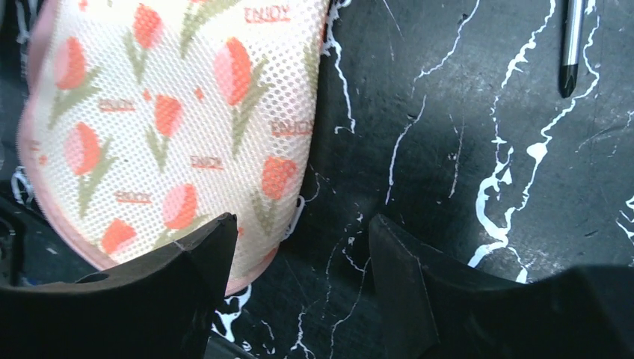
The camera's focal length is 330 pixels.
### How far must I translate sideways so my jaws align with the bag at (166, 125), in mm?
left: 72 millimeters

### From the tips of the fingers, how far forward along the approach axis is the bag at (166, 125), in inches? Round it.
about 2 inches

